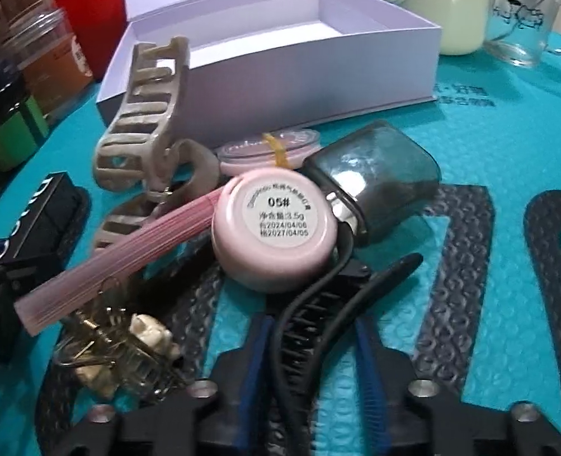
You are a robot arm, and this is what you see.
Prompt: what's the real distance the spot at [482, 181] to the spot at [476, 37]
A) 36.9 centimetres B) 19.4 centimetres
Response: B)

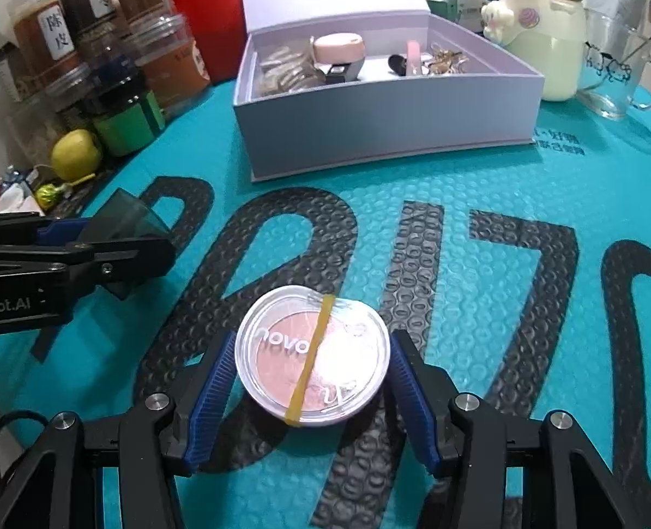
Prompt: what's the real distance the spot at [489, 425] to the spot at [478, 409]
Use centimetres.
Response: 0.6 centimetres

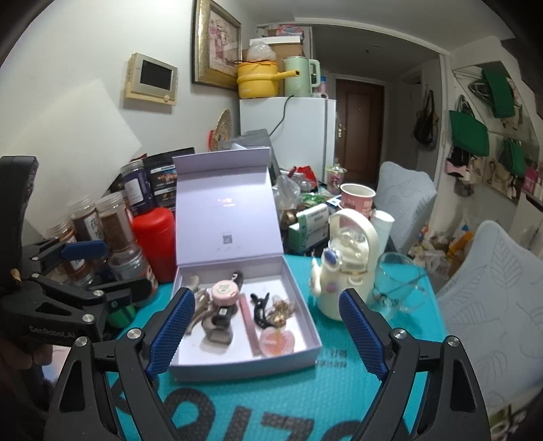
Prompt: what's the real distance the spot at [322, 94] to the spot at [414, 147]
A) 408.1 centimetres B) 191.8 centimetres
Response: B)

